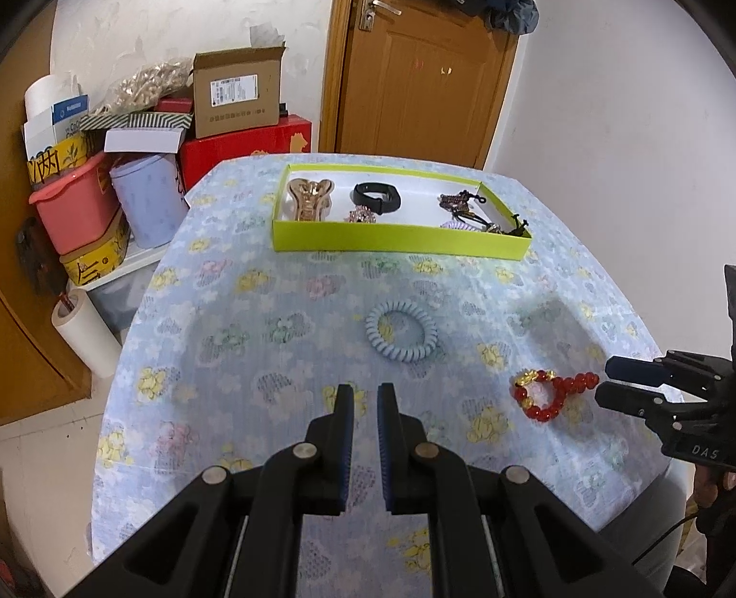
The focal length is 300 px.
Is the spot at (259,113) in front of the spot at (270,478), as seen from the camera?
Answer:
No
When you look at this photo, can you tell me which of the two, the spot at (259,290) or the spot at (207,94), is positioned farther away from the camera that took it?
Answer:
The spot at (207,94)
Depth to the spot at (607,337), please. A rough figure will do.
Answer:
25 centimeters
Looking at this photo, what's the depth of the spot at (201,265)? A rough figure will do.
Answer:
24 centimeters
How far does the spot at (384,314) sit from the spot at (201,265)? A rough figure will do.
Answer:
17 centimeters
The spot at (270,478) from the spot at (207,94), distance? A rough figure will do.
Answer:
86 centimeters
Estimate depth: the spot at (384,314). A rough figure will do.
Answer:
23 centimeters
